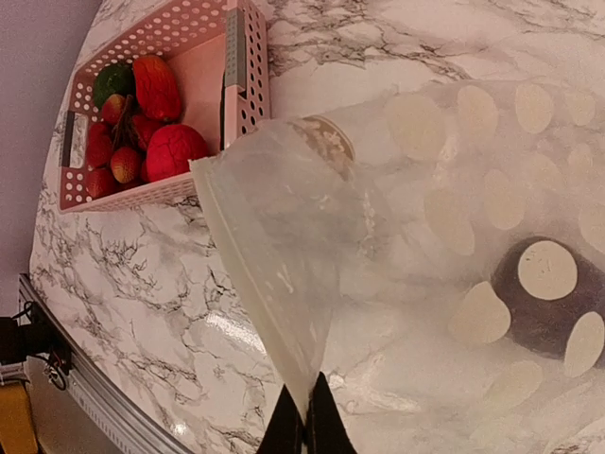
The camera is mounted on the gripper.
<question>Give me the range from the camera to pixel (475, 96).</question>
<answer>224 millimeters.</answer>
<question>What's the distance between pixel (195, 204) and pixel (475, 96)?</question>
<answer>293 millimeters.</answer>
<question>Determine the distance from pixel (101, 307) to pixel (436, 38).</question>
<answer>539 millimeters.</answer>
<question>Pixel (367, 189) is how far from the camera?</question>
<answer>262 millimeters.</answer>
